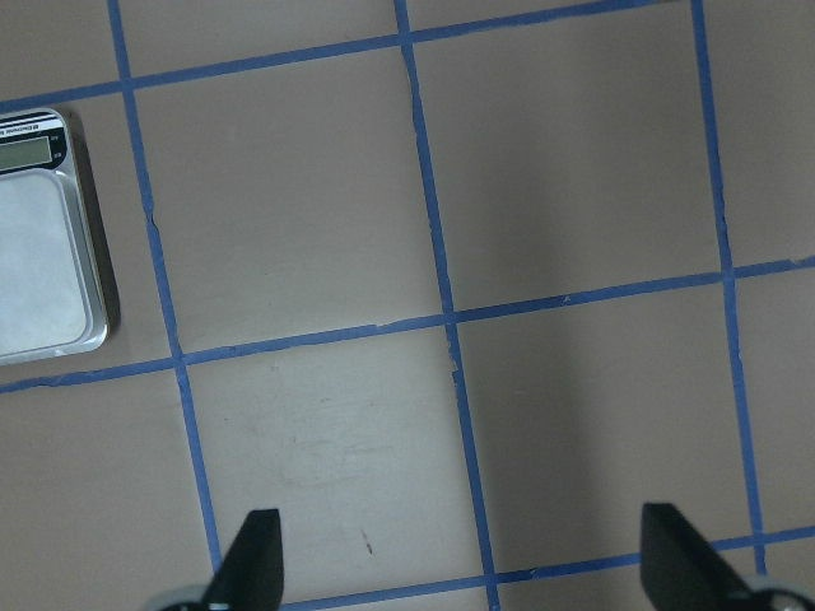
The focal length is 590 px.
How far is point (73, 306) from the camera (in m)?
0.482
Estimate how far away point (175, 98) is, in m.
0.506
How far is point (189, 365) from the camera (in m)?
0.522
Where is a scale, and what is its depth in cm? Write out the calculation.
Pixel: (52, 302)
Opposite edges: (54, 111), (54, 355)
Size in the image = 355 − 111 = 244 px
Actual size ≈ 20.2 cm
Depth = focal length × actual size ÷ size in the image = 590 × 20.2 ÷ 244 = 48.8 cm
